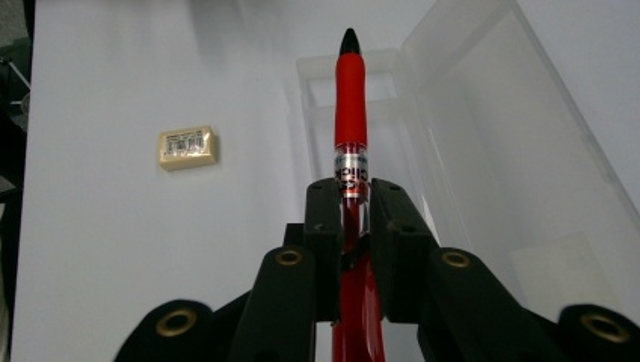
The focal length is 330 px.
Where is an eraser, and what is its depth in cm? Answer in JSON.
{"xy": [186, 145], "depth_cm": 20.3}
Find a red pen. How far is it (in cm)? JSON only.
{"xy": [349, 97], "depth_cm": 9.7}
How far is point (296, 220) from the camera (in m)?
0.196
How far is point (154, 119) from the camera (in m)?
0.227
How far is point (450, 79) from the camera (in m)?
0.183
